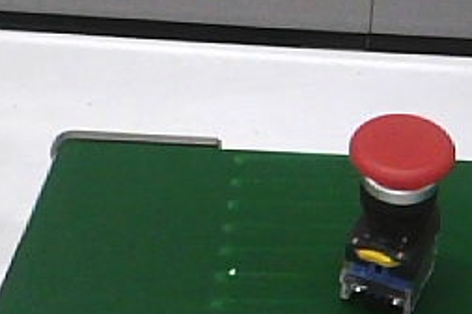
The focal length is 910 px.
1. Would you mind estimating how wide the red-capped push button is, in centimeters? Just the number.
3.7
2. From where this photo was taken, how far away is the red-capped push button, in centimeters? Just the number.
32.2
